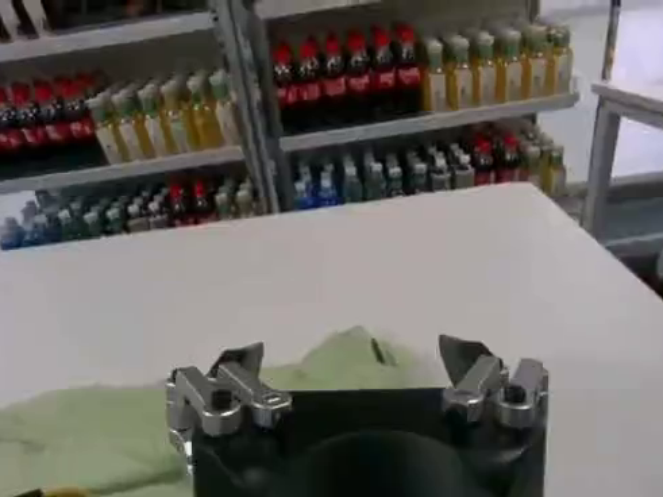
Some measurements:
**Question:** At what distance from the camera does the shirt seen at column 338, row 358 appear? Report lengths in feet.
**Answer:** 1.2 ft

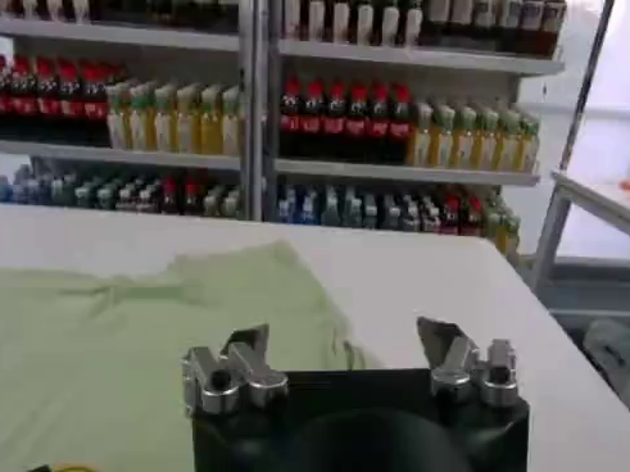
**Question:** At what distance from the camera does the point at column 44, row 367 appear? Report lengths in feet.
**Answer:** 1.2 ft

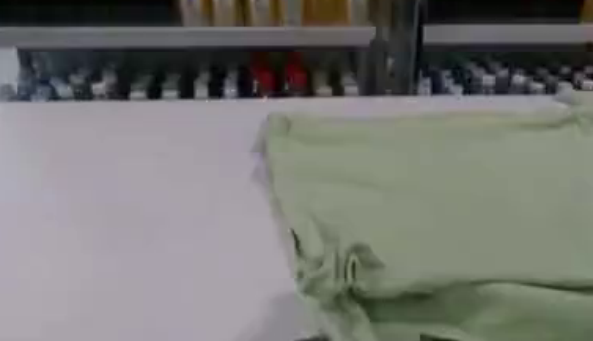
**Question:** At what distance from the camera does the shirt seen at column 565, row 227 appear? Report lengths in feet.
**Answer:** 1.0 ft

